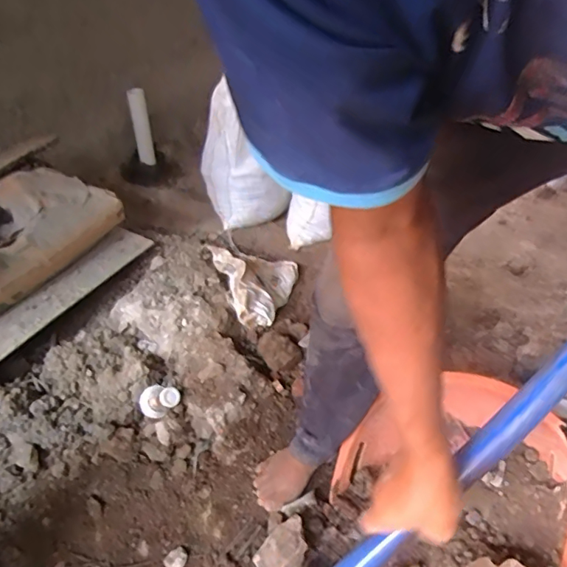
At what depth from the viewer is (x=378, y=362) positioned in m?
0.41

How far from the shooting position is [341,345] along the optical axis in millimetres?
738

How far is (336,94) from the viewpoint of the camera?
22.9cm

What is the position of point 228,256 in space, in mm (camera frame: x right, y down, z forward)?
(-159, -76, 1373)

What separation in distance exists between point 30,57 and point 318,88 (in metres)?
1.43

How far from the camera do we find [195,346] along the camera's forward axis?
1.10 metres

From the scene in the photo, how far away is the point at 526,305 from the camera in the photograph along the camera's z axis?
1.29 metres

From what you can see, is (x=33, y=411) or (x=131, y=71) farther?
(x=131, y=71)

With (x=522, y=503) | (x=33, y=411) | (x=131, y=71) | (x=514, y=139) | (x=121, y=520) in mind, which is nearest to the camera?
(x=514, y=139)

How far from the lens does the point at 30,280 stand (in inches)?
44.68

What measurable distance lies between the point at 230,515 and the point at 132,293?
2.044 ft

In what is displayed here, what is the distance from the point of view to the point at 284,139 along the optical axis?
0.30 m

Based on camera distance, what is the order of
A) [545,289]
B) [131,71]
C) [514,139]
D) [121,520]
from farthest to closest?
1. [131,71]
2. [545,289]
3. [121,520]
4. [514,139]

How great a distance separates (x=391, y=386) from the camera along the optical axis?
41.9cm

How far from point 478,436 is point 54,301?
1007 mm

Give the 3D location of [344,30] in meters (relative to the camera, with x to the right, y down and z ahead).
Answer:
(0.026, -0.107, 0.207)

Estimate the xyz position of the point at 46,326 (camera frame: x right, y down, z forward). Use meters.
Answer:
(-0.552, 0.102, 1.104)

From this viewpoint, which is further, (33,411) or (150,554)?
(33,411)

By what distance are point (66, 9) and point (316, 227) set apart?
3.127ft

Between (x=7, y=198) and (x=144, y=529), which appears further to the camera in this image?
(x=7, y=198)

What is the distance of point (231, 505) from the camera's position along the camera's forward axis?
0.88 metres

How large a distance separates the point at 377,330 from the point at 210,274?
0.95 m

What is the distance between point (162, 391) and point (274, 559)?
0.38 meters
